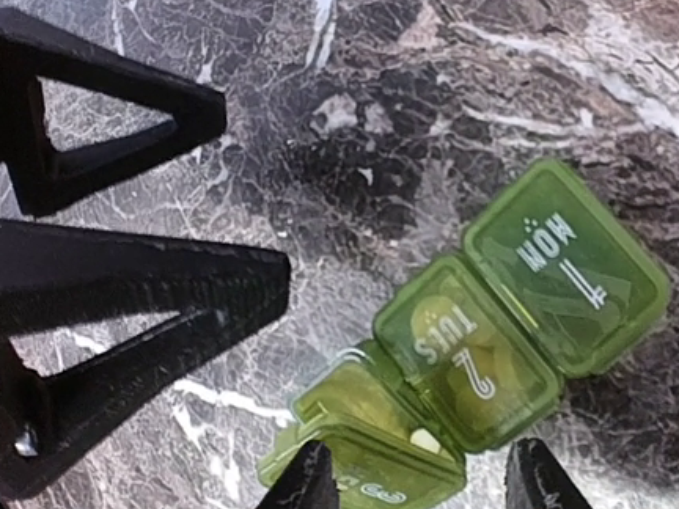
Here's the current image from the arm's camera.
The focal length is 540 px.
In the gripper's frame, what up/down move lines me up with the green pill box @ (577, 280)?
Up by 2.8cm
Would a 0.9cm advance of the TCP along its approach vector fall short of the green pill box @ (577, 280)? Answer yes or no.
Yes
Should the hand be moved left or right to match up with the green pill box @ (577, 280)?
Right
